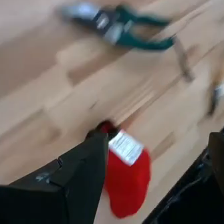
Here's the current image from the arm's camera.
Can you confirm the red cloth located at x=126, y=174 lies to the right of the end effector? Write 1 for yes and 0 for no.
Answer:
0
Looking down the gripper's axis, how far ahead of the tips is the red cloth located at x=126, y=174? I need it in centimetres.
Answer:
13.7
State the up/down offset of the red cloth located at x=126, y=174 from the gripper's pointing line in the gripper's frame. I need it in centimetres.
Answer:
down 12.4
